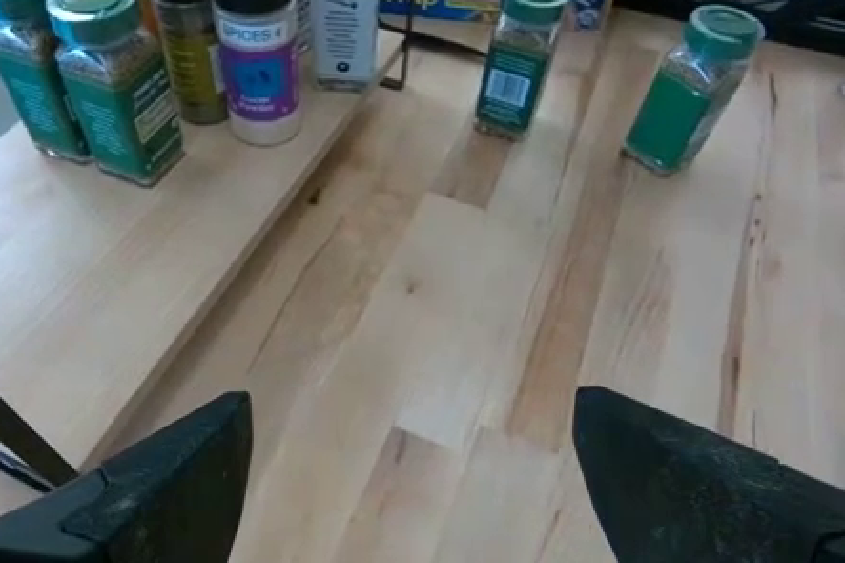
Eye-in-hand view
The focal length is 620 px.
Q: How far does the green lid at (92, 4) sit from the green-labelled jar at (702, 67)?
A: 14.4 inches
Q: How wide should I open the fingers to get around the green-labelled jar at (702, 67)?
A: 1.9 inches
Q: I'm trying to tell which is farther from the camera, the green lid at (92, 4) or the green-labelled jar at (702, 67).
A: the green-labelled jar
